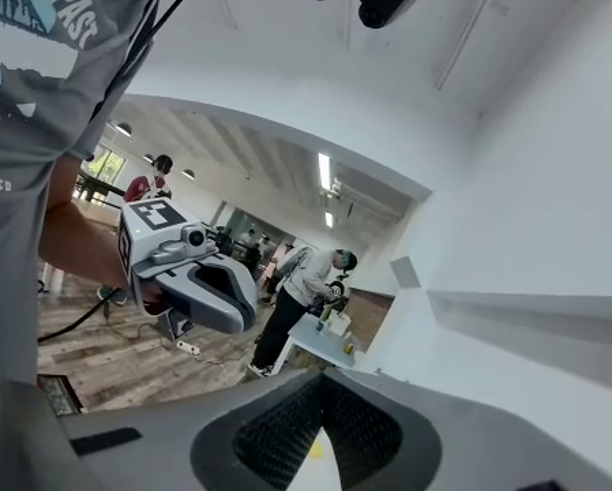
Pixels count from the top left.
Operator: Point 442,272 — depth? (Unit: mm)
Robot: roughly 920 mm
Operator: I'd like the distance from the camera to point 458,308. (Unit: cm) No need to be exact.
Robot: roughly 81 cm
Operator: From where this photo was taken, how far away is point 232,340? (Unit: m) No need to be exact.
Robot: roughly 2.38 m
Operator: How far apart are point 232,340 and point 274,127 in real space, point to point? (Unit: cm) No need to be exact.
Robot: roughly 237 cm
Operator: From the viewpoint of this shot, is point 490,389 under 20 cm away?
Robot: no
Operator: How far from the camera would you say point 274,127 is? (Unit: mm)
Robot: roughly 1515 mm
